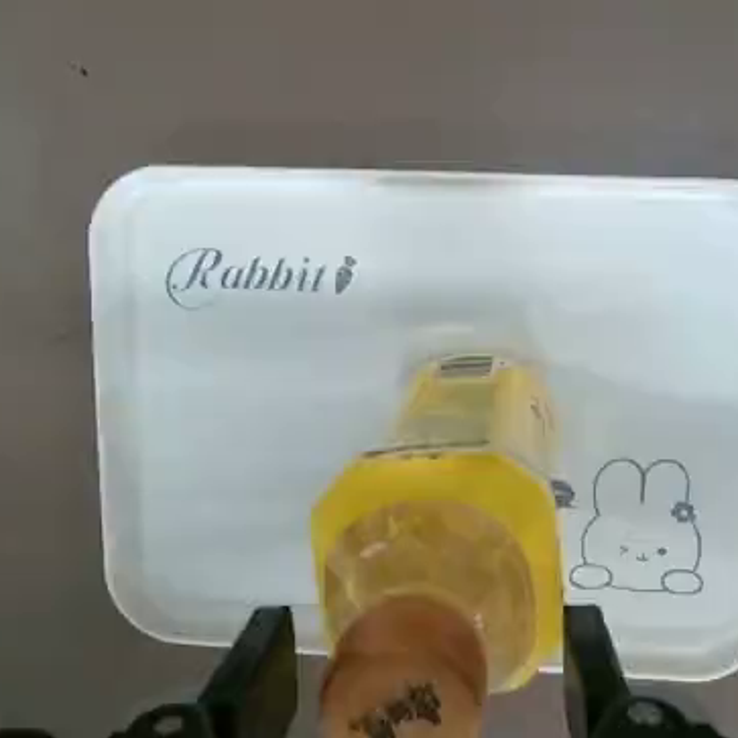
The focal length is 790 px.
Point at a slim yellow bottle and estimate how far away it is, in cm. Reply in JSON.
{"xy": [436, 537], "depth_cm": 16.6}
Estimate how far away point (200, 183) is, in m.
0.34
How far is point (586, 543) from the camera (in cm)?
35.5
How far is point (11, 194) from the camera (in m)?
0.35
